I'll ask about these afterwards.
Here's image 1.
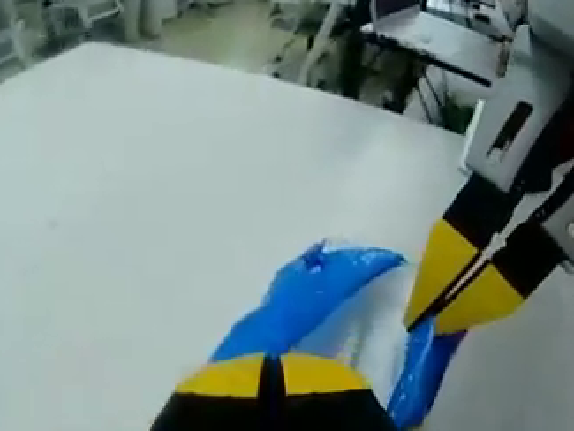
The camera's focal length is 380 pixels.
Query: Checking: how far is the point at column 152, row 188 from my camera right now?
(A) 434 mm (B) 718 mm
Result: A
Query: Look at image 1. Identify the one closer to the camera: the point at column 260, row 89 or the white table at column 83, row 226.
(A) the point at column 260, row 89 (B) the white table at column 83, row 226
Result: B
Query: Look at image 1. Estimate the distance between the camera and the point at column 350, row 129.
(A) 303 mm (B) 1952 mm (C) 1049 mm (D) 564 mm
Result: D
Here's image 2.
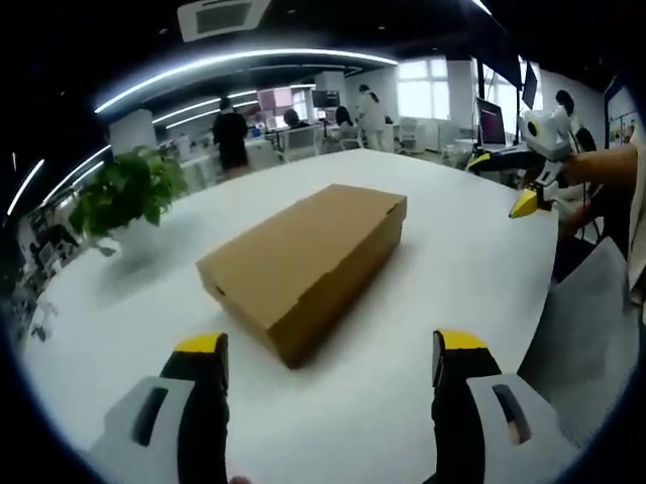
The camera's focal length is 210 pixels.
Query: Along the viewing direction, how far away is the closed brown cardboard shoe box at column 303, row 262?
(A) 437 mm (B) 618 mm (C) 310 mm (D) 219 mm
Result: D
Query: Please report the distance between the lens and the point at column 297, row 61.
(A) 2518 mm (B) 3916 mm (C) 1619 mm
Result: B
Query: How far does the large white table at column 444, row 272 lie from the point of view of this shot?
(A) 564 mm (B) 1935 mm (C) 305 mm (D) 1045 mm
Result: C
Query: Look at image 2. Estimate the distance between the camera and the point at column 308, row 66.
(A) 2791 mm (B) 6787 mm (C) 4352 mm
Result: C
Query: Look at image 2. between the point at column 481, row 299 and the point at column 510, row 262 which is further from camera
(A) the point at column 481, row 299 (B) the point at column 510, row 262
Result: B
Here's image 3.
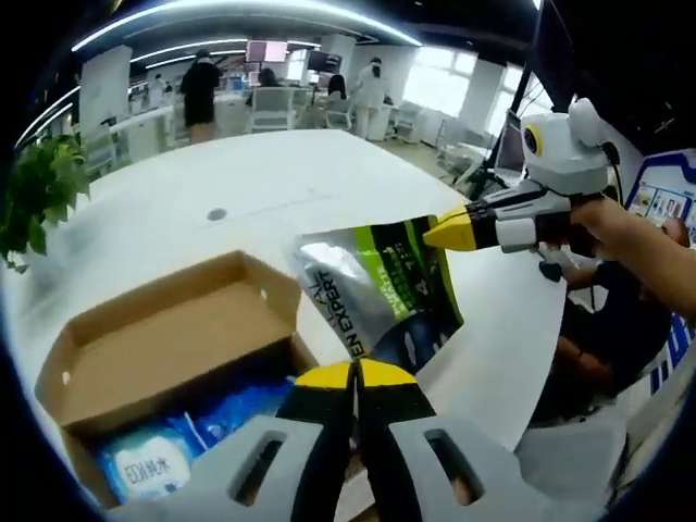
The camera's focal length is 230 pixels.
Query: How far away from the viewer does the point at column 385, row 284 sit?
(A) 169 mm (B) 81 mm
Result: A
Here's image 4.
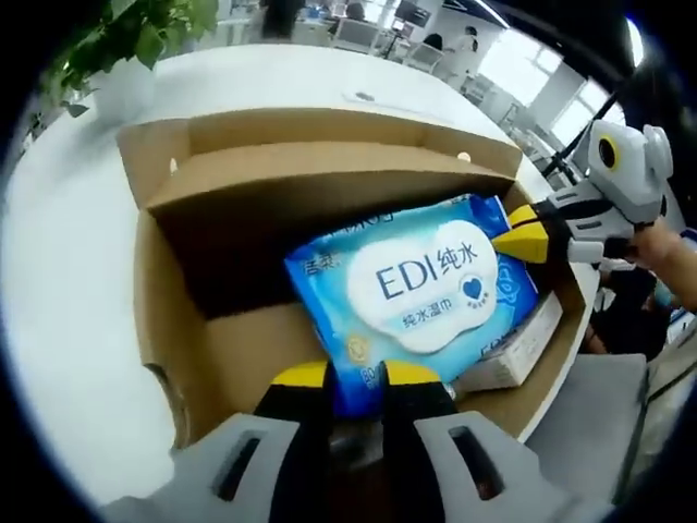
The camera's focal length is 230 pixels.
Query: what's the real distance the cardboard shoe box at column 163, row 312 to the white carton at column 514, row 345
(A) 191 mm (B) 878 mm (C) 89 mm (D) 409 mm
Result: A
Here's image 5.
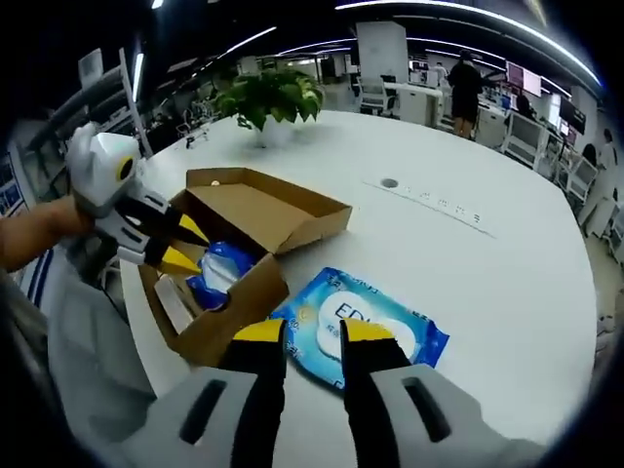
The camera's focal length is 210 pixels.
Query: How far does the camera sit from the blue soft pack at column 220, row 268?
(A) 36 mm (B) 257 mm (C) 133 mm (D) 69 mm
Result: B
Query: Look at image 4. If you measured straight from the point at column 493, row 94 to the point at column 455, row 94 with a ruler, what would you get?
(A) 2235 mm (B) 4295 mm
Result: B
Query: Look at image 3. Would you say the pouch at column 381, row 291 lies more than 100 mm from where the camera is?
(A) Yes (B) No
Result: A
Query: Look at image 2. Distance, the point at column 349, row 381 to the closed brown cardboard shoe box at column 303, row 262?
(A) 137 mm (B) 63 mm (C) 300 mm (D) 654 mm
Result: A
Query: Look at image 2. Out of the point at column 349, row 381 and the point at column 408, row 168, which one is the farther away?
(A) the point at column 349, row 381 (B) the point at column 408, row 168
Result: B
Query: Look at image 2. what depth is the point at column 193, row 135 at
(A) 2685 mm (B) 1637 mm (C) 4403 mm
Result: C
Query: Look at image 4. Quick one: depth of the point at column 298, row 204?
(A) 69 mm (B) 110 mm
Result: B
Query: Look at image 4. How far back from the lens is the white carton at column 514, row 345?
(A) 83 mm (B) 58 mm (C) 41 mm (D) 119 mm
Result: D
